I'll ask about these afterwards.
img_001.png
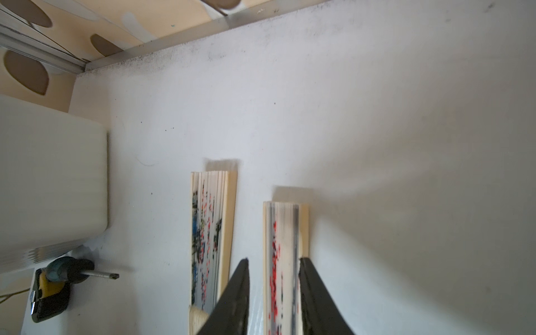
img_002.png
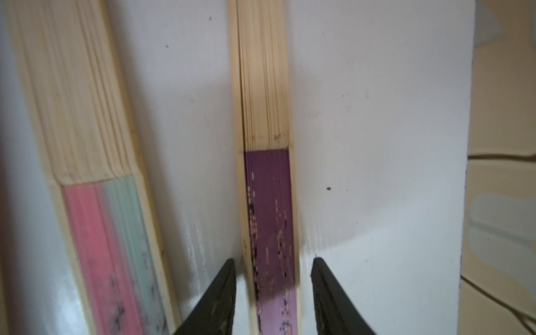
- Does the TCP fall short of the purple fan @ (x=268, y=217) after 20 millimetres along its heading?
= nope
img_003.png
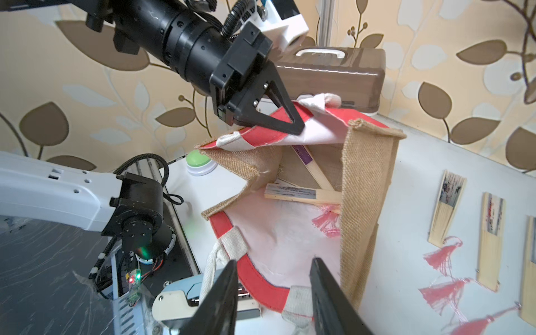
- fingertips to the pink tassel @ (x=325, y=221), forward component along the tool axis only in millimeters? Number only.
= 238
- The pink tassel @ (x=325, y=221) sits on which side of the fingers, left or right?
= right
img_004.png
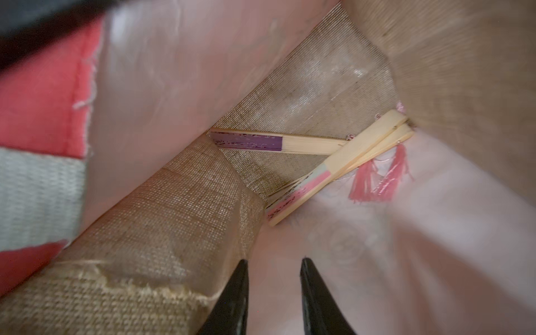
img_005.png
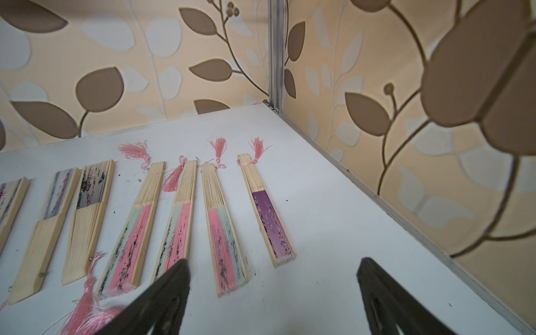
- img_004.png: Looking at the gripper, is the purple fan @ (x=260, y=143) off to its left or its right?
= left
